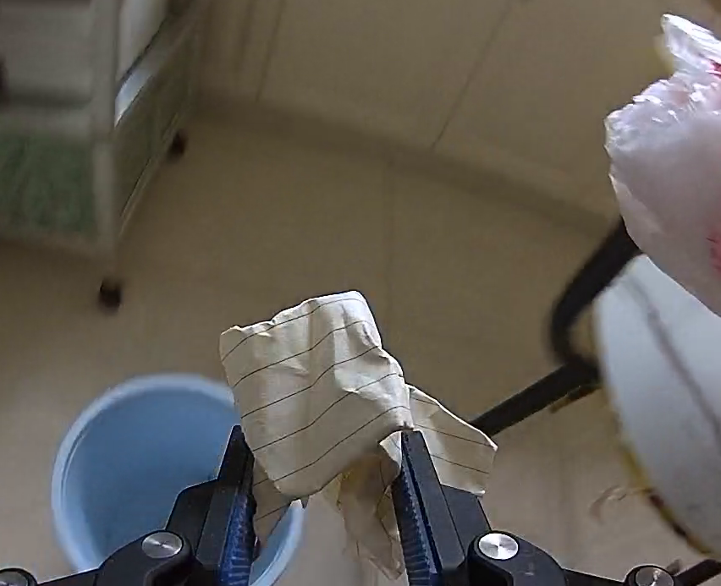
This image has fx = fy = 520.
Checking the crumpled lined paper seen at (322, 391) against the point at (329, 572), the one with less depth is the crumpled lined paper seen at (322, 391).
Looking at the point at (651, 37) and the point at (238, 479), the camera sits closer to the point at (238, 479).
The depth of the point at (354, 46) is 1.080 m.
